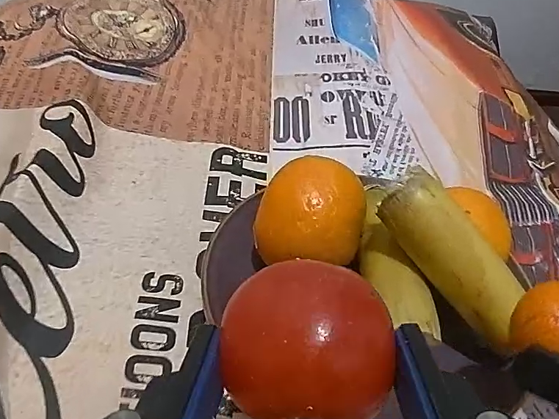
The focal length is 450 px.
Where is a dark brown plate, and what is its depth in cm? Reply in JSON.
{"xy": [230, 248], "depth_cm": 24.2}
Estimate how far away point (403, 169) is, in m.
0.342
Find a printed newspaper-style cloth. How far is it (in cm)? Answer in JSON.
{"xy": [75, 218], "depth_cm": 24.7}
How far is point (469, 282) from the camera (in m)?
0.203
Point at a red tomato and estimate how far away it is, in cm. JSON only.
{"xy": [308, 345], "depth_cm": 9.9}
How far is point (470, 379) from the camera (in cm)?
21.7
